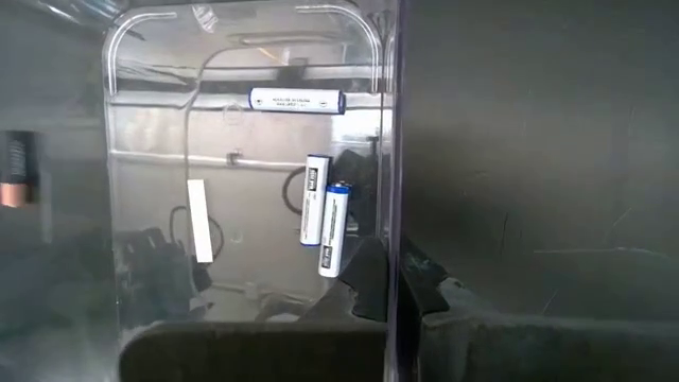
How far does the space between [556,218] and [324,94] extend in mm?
116

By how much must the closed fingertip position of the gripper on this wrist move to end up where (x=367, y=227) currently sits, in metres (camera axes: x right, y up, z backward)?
(0.001, 0.004, -0.049)

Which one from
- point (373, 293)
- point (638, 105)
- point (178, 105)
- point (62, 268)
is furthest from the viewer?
point (62, 268)

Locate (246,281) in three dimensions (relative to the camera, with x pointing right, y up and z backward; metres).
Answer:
(-0.048, -0.043, -0.172)

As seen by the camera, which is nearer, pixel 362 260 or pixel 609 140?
pixel 362 260

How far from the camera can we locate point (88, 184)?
18.2 cm

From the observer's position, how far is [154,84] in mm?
169

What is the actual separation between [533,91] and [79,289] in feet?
0.830

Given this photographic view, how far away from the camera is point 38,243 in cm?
19.2

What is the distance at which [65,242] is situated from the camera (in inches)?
7.46

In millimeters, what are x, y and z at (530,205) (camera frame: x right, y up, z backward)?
(83, -4, -150)

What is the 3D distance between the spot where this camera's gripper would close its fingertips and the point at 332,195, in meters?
0.048

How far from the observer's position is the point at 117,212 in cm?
18.1

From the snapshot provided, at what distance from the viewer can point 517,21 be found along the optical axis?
5.53 inches

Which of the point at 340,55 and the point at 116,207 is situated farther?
the point at 116,207

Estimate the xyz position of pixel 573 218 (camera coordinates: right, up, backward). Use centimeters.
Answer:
(10.0, -1.0, -14.8)

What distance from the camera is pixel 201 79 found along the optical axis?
16.4 centimetres

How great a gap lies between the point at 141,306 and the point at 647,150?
0.252 m

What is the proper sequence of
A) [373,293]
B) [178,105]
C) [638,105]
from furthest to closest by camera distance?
[178,105], [638,105], [373,293]

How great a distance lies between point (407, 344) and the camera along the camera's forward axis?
0.250ft

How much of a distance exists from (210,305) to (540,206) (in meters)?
0.166

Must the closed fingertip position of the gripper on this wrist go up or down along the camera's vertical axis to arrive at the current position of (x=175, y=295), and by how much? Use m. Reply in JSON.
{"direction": "down", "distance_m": 0.035}

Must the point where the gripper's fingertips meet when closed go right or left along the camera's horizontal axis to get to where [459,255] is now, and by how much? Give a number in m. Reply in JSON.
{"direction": "right", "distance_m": 0.044}

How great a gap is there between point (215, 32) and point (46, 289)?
17.5 centimetres

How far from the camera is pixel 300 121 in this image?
0.158 meters

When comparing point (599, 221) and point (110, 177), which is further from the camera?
point (110, 177)

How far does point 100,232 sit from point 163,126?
7.1 centimetres
